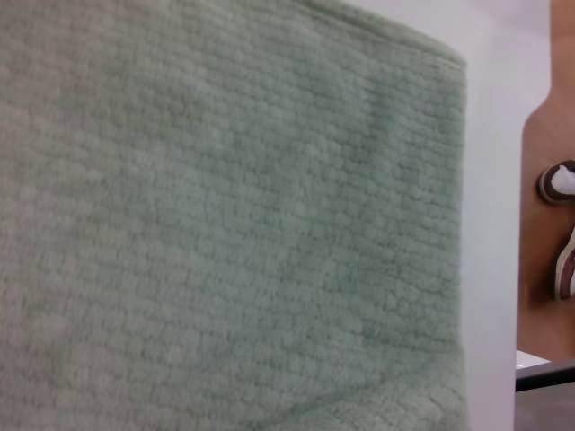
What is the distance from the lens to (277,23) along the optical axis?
0.329m

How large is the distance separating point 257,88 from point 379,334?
0.149m

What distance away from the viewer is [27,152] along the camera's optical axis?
0.254 m

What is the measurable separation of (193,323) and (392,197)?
5.17 inches

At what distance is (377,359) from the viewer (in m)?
0.273

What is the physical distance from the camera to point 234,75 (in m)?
0.306

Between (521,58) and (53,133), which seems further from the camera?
(521,58)

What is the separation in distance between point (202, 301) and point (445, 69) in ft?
0.715

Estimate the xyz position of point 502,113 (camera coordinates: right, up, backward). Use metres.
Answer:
(0.151, 0.071, -0.377)

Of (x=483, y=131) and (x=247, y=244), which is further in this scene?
(x=483, y=131)

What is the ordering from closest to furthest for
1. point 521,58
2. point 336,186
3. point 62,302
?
point 62,302, point 336,186, point 521,58

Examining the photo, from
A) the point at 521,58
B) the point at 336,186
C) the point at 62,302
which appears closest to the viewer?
the point at 62,302

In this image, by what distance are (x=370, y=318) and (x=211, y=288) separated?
0.272 ft

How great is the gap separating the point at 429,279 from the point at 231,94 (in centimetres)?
14.8

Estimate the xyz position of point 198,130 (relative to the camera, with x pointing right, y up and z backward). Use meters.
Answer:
(-0.044, 0.045, -0.286)

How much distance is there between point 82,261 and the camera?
244mm

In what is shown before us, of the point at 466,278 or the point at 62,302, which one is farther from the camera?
the point at 466,278

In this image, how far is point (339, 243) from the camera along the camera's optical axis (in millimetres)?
289

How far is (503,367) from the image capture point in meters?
0.302

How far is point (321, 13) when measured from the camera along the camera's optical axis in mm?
341

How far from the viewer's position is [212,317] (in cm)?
25.4

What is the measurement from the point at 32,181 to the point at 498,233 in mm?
261

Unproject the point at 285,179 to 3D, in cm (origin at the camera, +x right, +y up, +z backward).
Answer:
(0.2, 2.1, -29.1)
